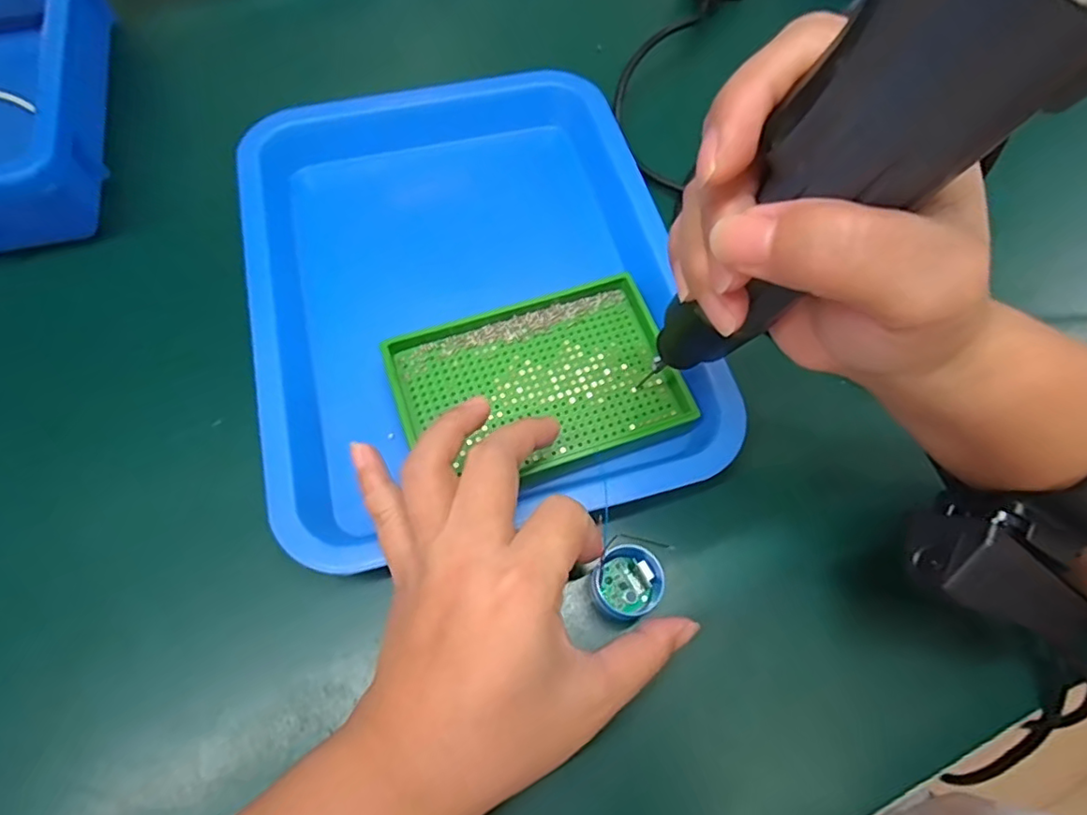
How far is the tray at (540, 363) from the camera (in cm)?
29.4
